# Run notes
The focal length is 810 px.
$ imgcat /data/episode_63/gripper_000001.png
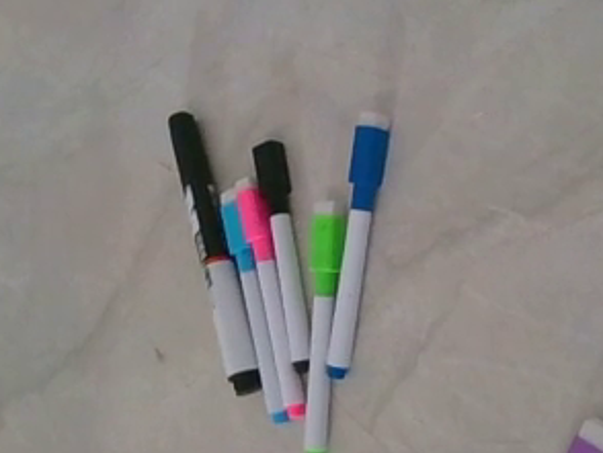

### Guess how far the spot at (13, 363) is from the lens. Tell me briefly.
Depth: 52.0 centimetres.

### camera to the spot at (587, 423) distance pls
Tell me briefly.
The depth is 27.4 centimetres.

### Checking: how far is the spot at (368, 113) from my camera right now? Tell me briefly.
About 35.0 centimetres from the camera.

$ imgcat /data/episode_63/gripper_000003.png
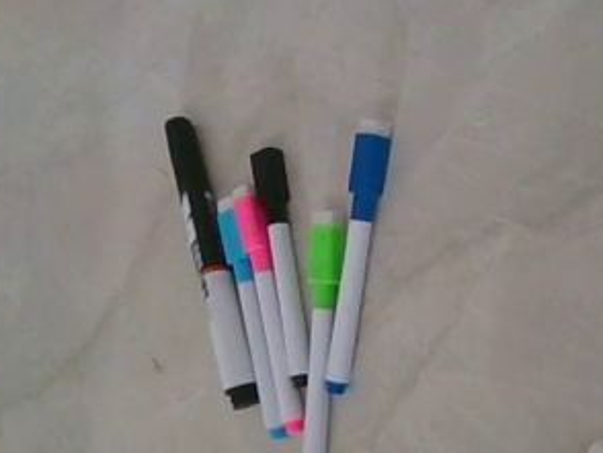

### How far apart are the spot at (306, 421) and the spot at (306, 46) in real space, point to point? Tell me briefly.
Approximately 16.6 centimetres.

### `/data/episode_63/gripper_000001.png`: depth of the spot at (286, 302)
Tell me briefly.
36.2 centimetres or so.

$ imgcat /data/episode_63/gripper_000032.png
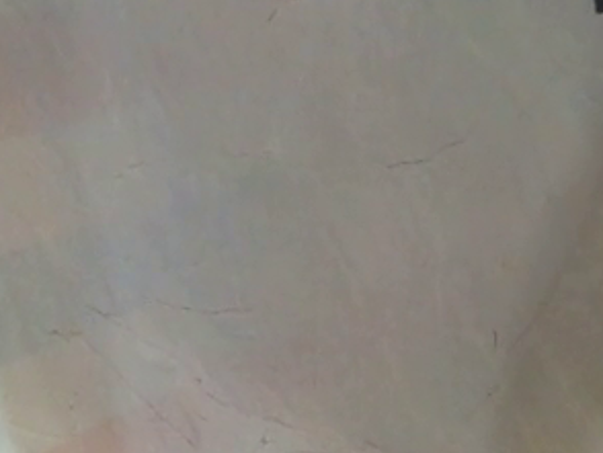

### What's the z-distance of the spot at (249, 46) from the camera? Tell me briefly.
The depth is 14.1 centimetres.

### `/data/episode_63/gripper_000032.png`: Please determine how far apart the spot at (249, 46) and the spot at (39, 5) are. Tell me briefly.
~8.1 centimetres

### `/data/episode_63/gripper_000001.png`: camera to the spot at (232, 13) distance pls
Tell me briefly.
41.4 centimetres from the camera.

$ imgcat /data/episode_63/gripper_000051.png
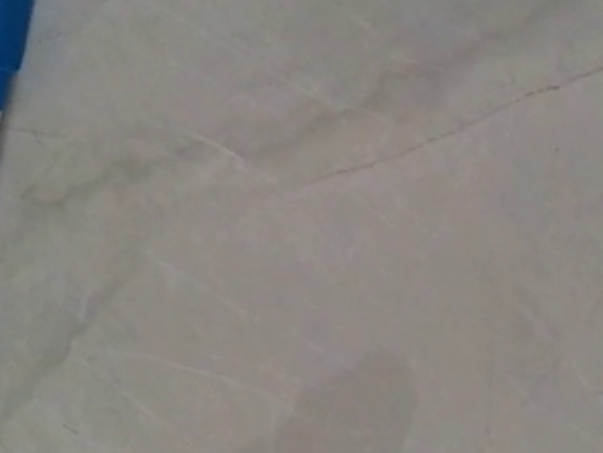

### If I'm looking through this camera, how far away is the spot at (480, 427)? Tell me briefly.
Maybe 19.2 centimetres.

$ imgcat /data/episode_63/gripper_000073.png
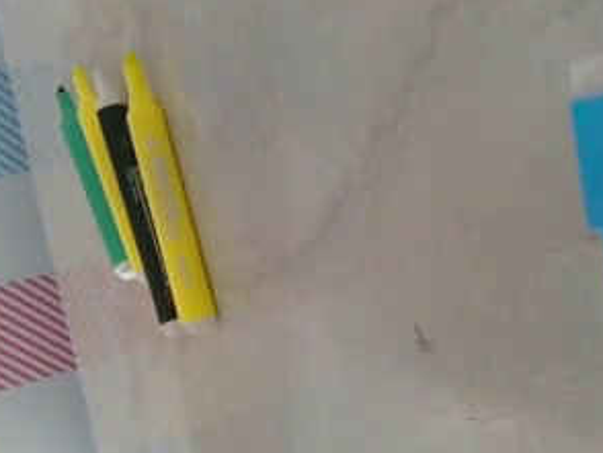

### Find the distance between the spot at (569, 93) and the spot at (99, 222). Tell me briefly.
31.6 centimetres or so.

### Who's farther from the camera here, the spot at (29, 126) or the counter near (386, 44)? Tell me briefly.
That would be the spot at (29, 126).

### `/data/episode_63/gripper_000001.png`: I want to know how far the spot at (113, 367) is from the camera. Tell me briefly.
That's 45.2 centimetres.

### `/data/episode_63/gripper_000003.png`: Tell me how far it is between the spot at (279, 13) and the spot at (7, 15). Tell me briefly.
I get 24.5 centimetres.

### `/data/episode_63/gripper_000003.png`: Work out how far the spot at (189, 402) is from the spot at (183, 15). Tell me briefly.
They're about 19.7 centimetres apart.

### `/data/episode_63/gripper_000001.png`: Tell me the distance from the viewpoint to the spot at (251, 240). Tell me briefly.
Somewhere near 37.6 centimetres.

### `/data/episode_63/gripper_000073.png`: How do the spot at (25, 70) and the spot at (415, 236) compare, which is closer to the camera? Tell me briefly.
Closer: the spot at (415, 236)

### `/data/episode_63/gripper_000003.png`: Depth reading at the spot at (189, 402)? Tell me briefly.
40.0 centimetres from the camera.

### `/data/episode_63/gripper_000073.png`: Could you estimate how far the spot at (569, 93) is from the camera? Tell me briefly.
15.7 centimetres.

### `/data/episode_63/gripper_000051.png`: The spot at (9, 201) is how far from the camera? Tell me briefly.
Looks like 22.8 centimetres.

